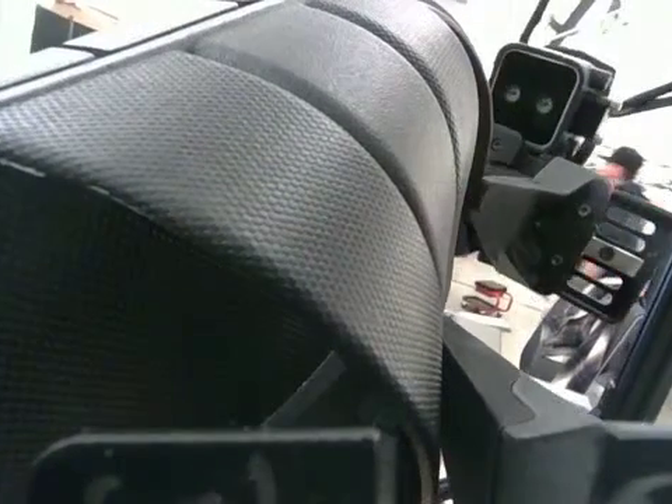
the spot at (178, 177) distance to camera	57 millimetres
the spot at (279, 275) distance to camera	56 millimetres
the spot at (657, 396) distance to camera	435 millimetres
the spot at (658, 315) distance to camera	427 millimetres
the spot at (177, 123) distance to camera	64 millimetres
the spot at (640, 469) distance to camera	33 millimetres
